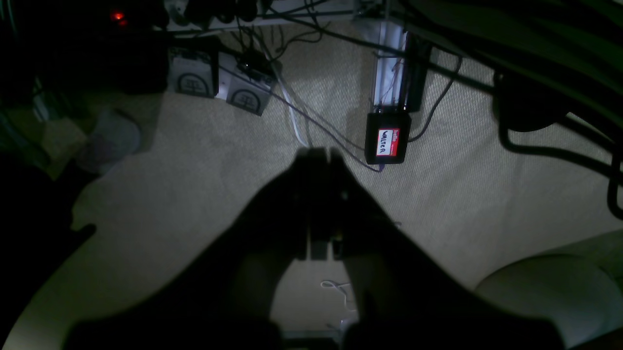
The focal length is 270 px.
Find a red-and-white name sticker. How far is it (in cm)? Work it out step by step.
Location: (388, 142)
Endpoints: (386, 156), (389, 128)
Apparent span = √((389 - 386)² + (156 - 128)²) = 28 px
Physical span ≈ 5.8 cm
Depth = focal length × physical span / apparent span = 270 × 5.8 / 28 = 55.9 cm
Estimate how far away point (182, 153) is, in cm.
66.5
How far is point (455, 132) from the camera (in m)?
0.640
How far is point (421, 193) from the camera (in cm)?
74.9
